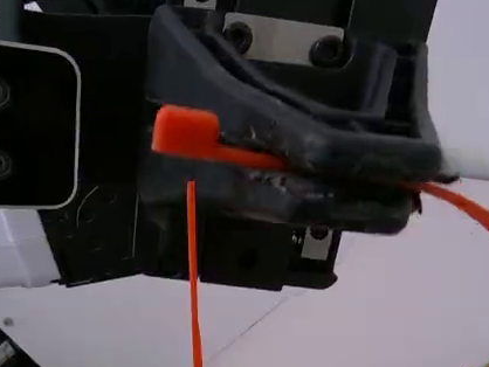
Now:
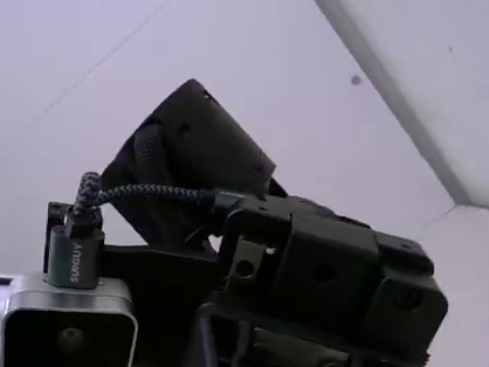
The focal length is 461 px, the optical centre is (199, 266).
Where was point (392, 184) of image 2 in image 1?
hidden
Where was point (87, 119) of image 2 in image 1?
hidden
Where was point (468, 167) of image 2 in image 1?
[450, 135]
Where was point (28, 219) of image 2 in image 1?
out of view
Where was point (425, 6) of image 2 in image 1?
out of view
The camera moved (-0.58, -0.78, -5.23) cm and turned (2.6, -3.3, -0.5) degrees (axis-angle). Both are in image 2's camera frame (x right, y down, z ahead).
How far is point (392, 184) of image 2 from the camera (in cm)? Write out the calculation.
Match in image 1: hidden, so can't triangulate
Estimated depth ≈ 83.7 cm
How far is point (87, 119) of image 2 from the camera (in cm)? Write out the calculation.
Match in image 1: hidden, so can't triangulate
Estimated depth ≈ 78.4 cm
